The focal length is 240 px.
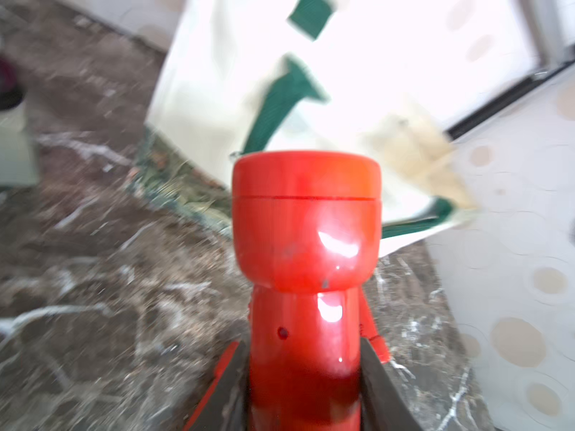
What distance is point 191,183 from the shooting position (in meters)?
0.278

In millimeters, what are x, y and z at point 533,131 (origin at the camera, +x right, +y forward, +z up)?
(627, 579, 200)

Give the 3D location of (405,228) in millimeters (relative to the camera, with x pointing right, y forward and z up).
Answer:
(115, 227, -12)

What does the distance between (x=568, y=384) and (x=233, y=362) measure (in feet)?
2.651

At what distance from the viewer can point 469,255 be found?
0.661 m

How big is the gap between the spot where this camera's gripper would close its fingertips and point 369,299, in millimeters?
395

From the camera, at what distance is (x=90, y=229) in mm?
249

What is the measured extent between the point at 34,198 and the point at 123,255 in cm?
8.7

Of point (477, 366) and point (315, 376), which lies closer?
point (315, 376)

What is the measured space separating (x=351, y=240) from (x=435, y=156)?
1.069ft

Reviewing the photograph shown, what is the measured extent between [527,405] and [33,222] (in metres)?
0.945

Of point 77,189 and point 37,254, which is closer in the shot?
point 37,254

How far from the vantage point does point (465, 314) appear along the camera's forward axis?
65.3cm

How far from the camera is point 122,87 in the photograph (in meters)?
0.329

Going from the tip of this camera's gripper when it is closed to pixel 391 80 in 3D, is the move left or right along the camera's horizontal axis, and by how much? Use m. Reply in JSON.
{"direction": "right", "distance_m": 0.126}

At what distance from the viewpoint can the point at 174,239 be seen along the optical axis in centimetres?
29.0

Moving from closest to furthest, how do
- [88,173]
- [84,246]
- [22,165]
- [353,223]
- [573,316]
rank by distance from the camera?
1. [353,223]
2. [22,165]
3. [84,246]
4. [88,173]
5. [573,316]

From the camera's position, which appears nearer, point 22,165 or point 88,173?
point 22,165

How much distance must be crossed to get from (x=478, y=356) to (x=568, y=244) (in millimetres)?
336

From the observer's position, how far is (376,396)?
0.064m

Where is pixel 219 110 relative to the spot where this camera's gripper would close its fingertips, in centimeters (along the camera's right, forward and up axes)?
(-5.6, 9.2, 12.5)

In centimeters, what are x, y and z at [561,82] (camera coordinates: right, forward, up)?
(66.4, 54.6, 30.2)

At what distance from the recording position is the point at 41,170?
9.68 inches

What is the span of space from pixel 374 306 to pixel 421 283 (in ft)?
0.696

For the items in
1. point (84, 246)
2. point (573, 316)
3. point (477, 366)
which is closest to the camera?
point (84, 246)

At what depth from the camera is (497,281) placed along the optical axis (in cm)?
60.4

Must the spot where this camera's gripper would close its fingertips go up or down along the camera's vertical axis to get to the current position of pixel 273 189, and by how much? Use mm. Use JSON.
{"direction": "up", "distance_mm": 57}
